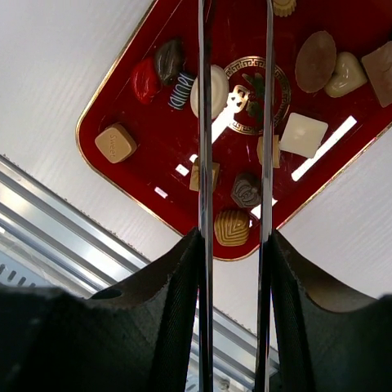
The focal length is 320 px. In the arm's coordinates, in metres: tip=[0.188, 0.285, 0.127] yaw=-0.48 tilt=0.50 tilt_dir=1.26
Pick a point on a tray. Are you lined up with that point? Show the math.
Tray: pixel (134, 110)
Going straight down, the gripper lands at: (249, 165)
Gap right in the picture ≈ -0.088 m
Gap up in the picture ≈ 0.041 m
Picture right, in the arm's axes = (cos(yaw), sin(yaw)) = (cos(-0.48), sin(-0.48)) = (0.887, -0.462)
Picture up, in the arm's axes = (-sin(yaw), cos(yaw)) = (0.462, 0.887)
Move = gap right × picture right + gap up × picture up = -0.088 × (0.887, -0.462) + 0.041 × (0.462, 0.887) = (-0.059, 0.077) m
New position = tip + move = (0.188, 0.285) + (-0.059, 0.077) = (0.129, 0.362) m
Length of the move = √((-0.059)² + 0.077²) = 0.097 m
Lined up (within 0.02 m)? 0.097 ≥ 0.02, so no
